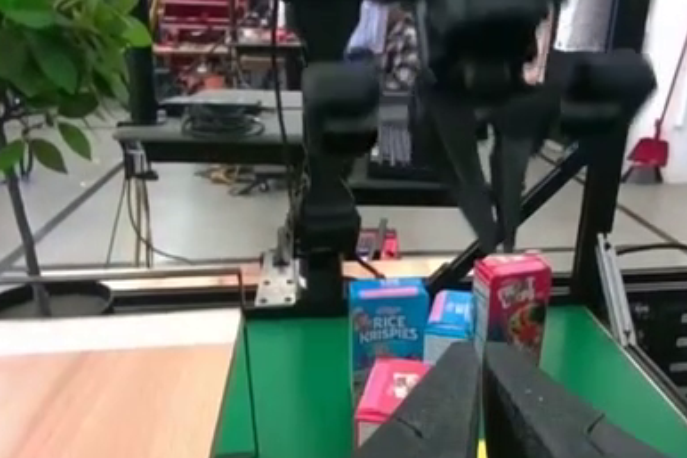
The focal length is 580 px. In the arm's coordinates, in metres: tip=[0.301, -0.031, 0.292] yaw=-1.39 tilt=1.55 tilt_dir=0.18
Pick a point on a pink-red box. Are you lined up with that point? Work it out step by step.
Pink-red box: pixel (396, 373)
Where the gripper would land if lowered straight down: below the picture
Error right in the picture ≈ -0.028 m
Error up in the picture ≈ 0.263 m
Picture right, in the arm's axes = (cos(yaw), sin(yaw)) = (cos(-1.39), sin(-1.39)) = (0.180, -0.984)
Picture up, in the arm's axes = (-sin(yaw), cos(yaw)) = (0.984, 0.180)
Move = error right · picture right + error up · picture up = -0.028 · (0.180, -0.984) + 0.263 · (0.984, 0.180) = (0.254, 0.075) m
Target = tip + move = (0.301, -0.031) + (0.254, 0.075) = (0.555, 0.044) m
Length of the move = √(0.254² + 0.075²) = 0.265 m
Lined up (within 0.02 m)? 0.265 ≥ 0.02, so no
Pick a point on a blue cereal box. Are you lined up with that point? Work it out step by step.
Blue cereal box: pixel (388, 302)
Where the gripper would land if lowered straight down: below the picture
Error right in the picture ≈ -0.042 m
Error up in the picture ≈ 0.388 m
Picture right, in the arm's axes = (cos(yaw), sin(yaw)) = (cos(-1.39), sin(-1.39)) = (0.180, -0.984)
Picture up, in the arm's axes = (-sin(yaw), cos(yaw)) = (0.984, 0.180)
Move = error right · picture right + error up · picture up = -0.042 · (0.180, -0.984) + 0.388 · (0.984, 0.180) = (0.374, 0.111) m
Target = tip + move = (0.301, -0.031) + (0.374, 0.111) = (0.675, 0.080) m
Length of the move = √(0.374² + 0.111²) = 0.390 m
Lined up (within 0.02 m)? 0.390 ≥ 0.02, so no
